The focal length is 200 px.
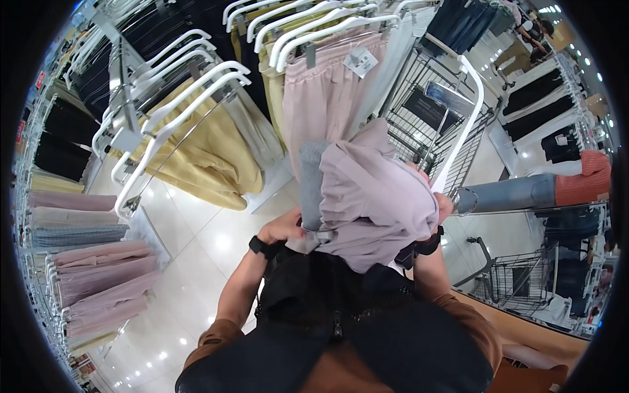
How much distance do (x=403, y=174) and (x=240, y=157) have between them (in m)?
0.724

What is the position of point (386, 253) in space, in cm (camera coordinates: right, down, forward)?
(10.1, 8.2, 28.2)

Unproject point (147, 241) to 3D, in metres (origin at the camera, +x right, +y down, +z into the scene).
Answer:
(-1.504, 0.379, 1.251)

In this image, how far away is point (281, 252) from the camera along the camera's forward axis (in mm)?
616

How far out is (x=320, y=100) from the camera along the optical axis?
46.2 centimetres

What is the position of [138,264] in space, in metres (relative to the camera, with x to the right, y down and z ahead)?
(-1.630, 0.600, 1.191)

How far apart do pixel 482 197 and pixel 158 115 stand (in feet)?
6.558

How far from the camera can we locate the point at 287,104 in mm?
419

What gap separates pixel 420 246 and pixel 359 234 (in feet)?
0.405

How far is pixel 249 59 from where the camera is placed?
17.15 inches

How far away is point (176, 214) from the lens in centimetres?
140.4

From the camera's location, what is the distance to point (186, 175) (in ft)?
1.842

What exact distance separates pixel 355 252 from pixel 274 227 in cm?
15.7

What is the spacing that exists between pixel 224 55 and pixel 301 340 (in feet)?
2.473

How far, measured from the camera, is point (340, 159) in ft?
0.624

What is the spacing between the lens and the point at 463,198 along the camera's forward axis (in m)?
1.353

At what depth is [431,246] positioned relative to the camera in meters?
0.297

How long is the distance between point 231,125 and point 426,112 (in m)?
0.879
